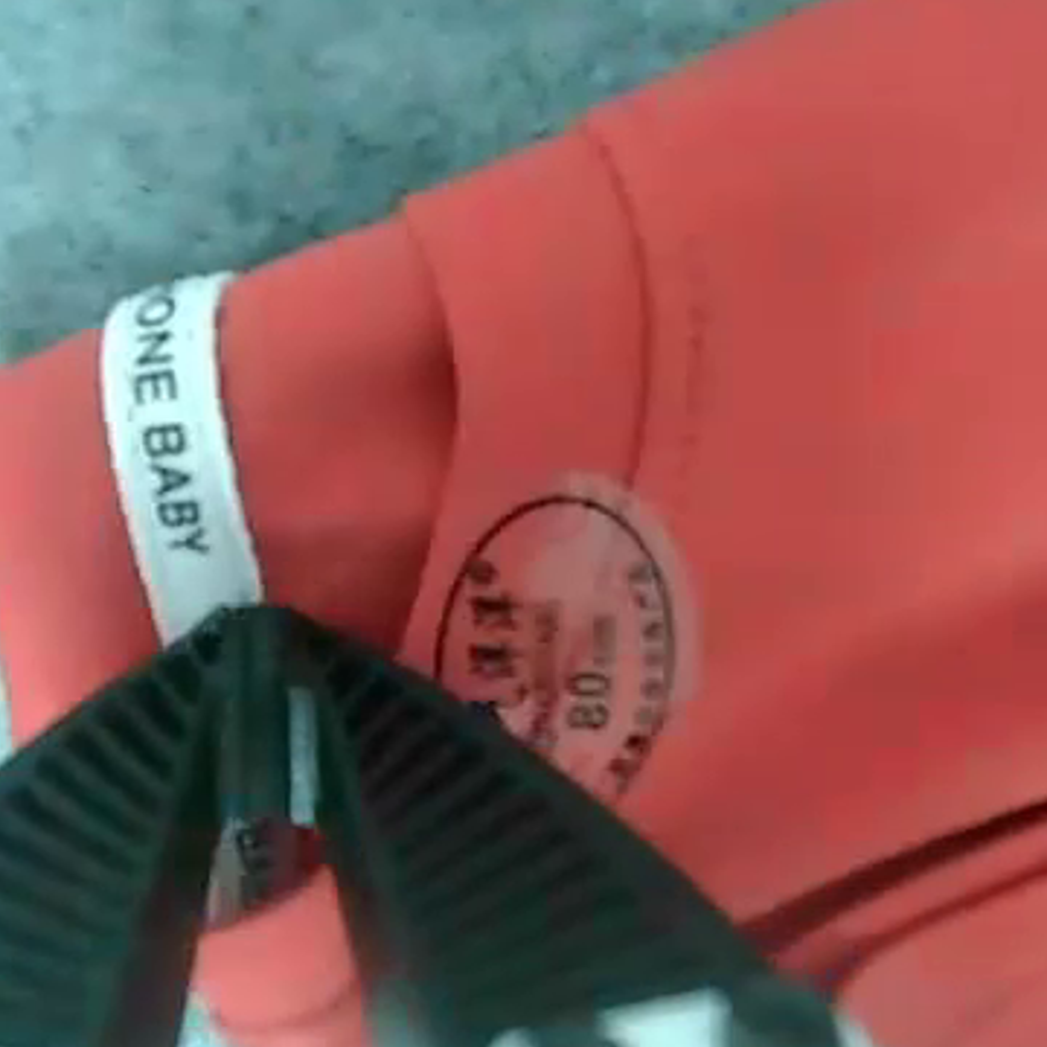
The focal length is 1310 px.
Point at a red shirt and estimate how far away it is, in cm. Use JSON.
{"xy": [830, 449], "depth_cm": 11.4}
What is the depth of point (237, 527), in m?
0.12
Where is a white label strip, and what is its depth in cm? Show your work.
Position in the image: (161, 449)
Edges: (164, 287), (195, 626)
Apparent size = sqrt((195 - 164)**2 + (626 - 287)**2) = 340 px
Actual size ~ 3.1 cm
Depth = focal length * actual size / apparent size = 1310 * 3.1 / 340 = 11.9 cm
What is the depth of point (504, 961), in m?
0.09
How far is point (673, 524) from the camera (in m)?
0.12
